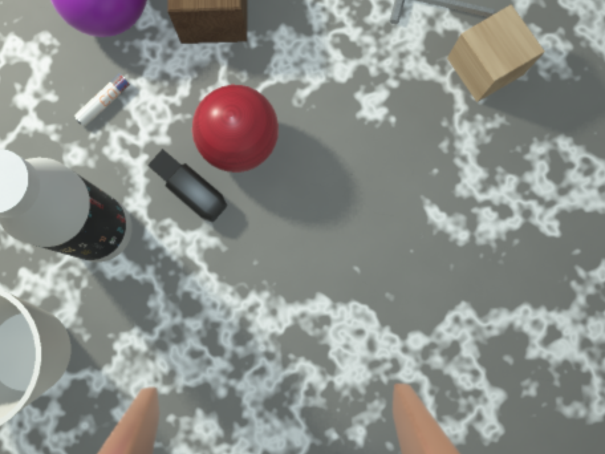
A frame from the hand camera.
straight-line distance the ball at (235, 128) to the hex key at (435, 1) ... 18.0 cm
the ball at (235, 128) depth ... 36.6 cm
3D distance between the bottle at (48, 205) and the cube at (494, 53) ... 28.5 cm
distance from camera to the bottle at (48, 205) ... 29.0 cm
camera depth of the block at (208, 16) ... 39.4 cm
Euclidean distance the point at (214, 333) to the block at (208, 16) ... 21.0 cm
